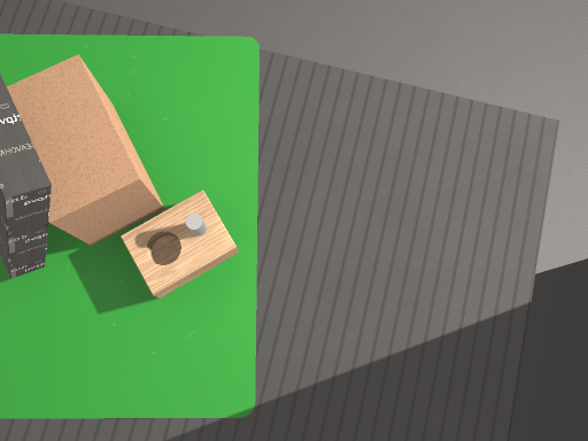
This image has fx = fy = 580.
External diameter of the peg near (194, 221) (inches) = 0.5
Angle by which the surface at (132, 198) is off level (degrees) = 90
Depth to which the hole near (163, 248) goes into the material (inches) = 0.6
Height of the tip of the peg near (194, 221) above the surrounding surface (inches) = 0.9
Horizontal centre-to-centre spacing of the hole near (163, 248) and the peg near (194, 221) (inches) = 1.1
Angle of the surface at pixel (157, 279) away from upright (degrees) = 90
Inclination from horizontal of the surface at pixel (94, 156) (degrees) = 0
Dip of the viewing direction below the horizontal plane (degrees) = 77
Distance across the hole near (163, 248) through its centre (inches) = 1.0
